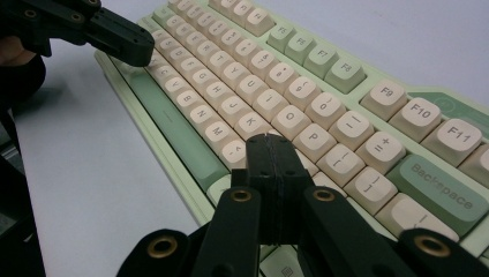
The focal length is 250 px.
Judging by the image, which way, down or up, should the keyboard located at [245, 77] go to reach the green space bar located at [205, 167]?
down
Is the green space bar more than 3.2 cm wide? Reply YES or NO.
NO
